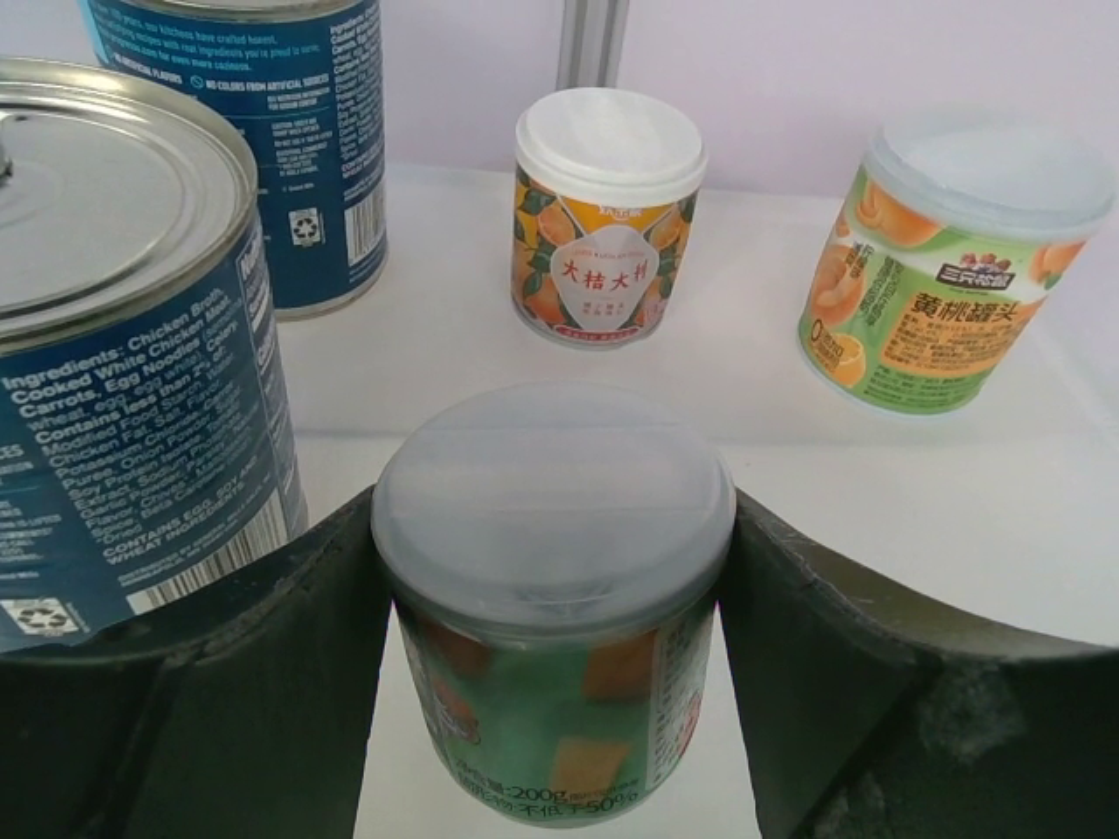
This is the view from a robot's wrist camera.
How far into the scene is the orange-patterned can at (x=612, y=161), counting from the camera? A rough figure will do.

~9 inches

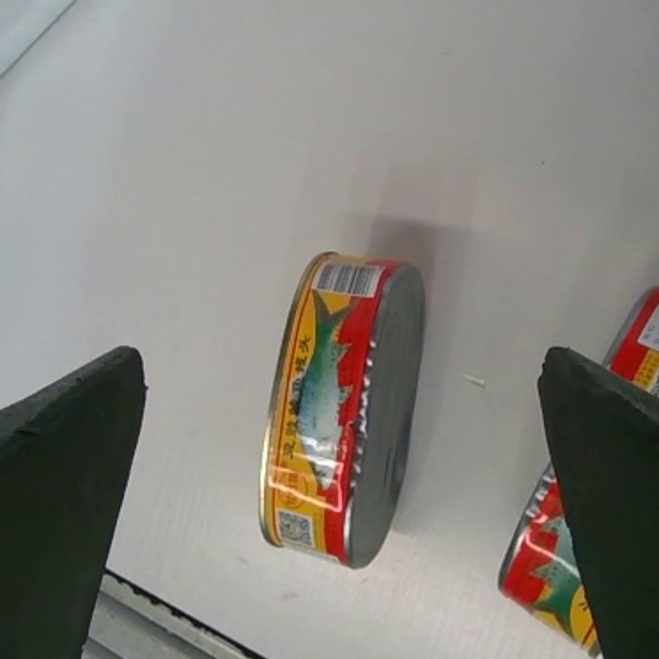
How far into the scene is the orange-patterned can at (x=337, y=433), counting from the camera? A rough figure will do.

~12 inches

